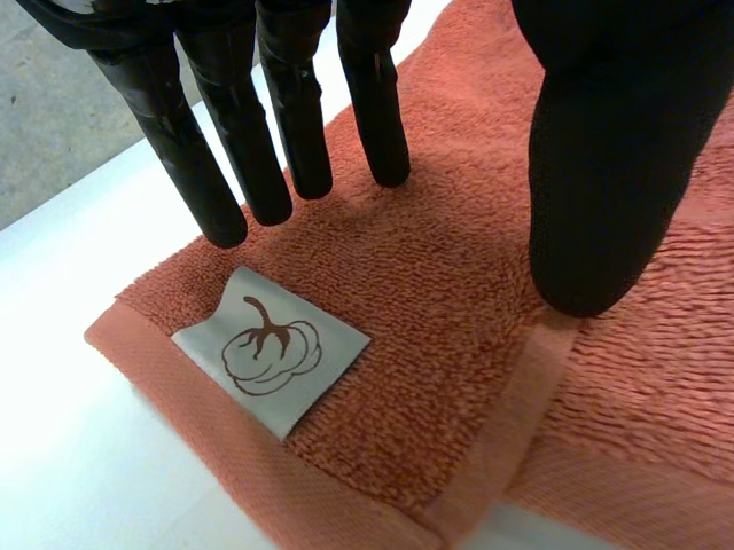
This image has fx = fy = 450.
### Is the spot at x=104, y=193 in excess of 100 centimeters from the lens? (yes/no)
No

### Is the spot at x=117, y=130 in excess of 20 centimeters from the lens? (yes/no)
Yes

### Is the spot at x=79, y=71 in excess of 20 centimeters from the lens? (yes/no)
Yes

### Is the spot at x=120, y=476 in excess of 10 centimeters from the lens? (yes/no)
Yes

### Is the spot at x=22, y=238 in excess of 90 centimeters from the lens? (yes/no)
No

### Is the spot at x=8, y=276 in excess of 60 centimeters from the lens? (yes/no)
No

